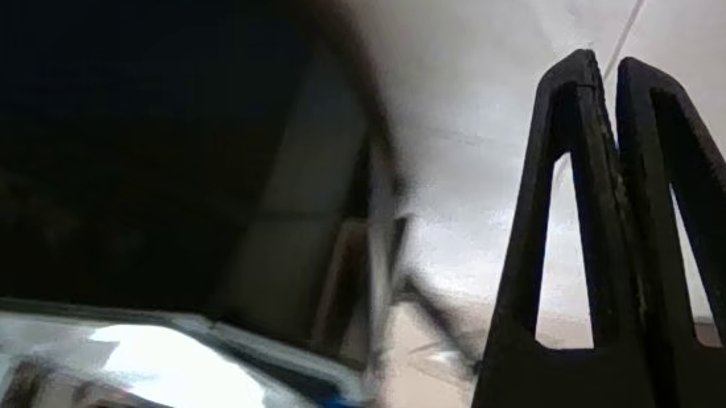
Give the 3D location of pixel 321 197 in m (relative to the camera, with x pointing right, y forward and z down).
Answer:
(-0.023, 0.529, -0.005)

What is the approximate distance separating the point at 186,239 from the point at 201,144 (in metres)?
0.056

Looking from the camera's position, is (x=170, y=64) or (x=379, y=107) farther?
(x=379, y=107)

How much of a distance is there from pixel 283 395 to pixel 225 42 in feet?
0.656

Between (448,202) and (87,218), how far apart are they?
42.5cm

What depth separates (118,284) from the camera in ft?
1.274

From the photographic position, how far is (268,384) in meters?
0.492

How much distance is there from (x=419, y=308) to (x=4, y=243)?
73.5 centimetres

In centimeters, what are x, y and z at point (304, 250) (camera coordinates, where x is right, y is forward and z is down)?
(-3.0, 49.8, 2.5)

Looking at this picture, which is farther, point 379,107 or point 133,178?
point 379,107

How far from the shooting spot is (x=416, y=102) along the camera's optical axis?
62.8cm

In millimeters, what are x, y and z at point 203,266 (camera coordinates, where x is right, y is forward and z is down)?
(-70, 417, 27)

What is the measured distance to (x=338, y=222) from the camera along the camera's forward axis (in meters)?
0.557

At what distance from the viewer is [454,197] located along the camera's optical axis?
2.484ft

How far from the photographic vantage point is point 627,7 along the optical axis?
45.9cm

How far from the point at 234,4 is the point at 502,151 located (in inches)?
9.65

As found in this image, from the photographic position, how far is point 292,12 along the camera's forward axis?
21.29 inches

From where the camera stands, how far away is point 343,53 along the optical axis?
0.590m

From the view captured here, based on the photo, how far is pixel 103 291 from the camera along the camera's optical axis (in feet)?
1.259

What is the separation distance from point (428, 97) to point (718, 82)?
210mm
